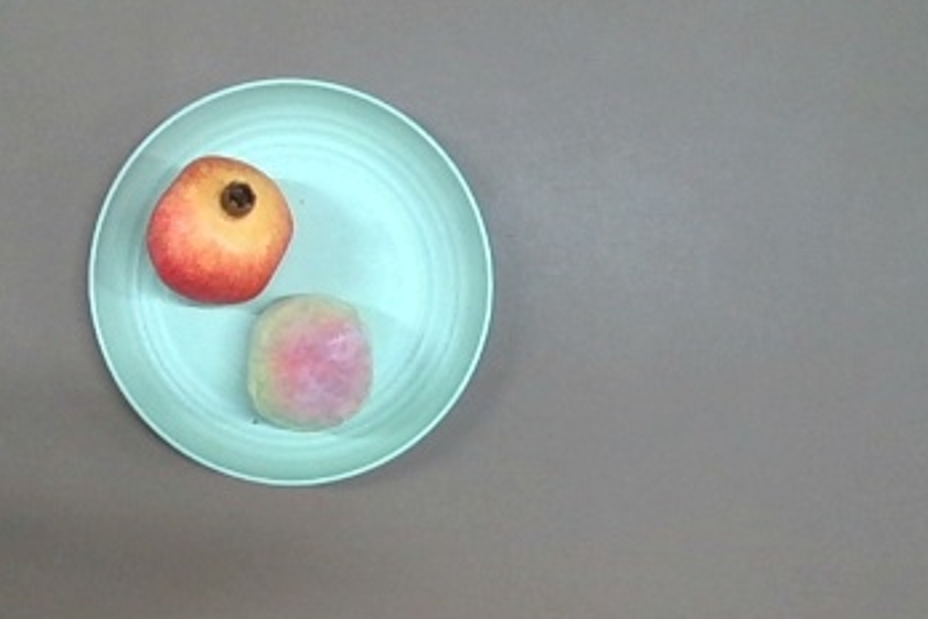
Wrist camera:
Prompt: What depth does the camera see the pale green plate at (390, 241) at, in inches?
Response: 23.3 inches

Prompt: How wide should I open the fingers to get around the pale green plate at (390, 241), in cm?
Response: 22.4 centimeters

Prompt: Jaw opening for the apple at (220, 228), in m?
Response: 0.066 meters

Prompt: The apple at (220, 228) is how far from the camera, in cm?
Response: 50.5 centimeters

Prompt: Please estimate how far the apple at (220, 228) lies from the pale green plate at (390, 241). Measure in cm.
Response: 12.1 centimeters

